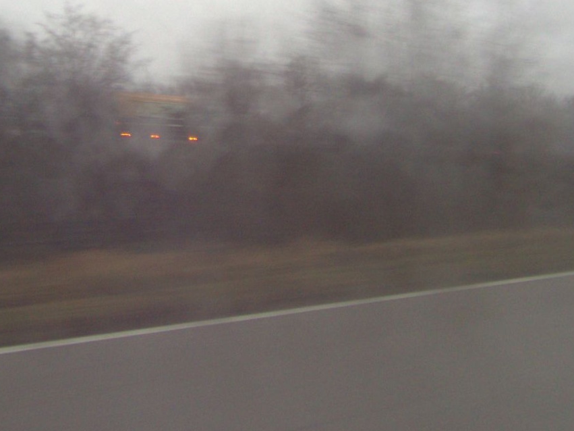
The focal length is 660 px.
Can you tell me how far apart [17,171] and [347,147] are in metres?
7.99

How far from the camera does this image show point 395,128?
16.1 metres

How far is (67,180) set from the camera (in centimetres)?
1077

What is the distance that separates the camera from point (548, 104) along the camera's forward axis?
65.5 ft

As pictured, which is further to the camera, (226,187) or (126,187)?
(226,187)

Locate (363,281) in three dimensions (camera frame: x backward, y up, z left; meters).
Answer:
(-8.07, -0.71, -0.84)

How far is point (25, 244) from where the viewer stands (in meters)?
9.21

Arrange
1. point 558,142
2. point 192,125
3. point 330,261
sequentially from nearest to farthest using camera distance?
point 330,261 → point 192,125 → point 558,142

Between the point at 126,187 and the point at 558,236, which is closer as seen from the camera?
the point at 126,187

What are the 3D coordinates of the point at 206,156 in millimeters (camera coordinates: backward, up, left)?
(-13110, 1120, 1593)

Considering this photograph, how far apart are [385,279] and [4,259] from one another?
16.5ft

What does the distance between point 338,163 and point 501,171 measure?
14.0 ft

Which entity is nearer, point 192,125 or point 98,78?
point 98,78

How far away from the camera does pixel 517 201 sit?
18.5 m

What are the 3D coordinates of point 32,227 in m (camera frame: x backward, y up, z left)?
(-9.81, -0.20, 3.91)

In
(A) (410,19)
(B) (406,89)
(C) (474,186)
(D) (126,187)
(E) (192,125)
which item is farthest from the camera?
(A) (410,19)

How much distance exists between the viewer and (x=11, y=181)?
35.5 feet

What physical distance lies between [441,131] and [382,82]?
149 inches

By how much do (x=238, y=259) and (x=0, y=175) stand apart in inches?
173

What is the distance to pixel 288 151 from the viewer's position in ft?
50.1

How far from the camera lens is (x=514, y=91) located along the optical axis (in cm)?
1969

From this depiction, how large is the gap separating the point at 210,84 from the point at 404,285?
23.9 ft

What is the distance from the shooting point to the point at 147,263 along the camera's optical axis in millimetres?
8378
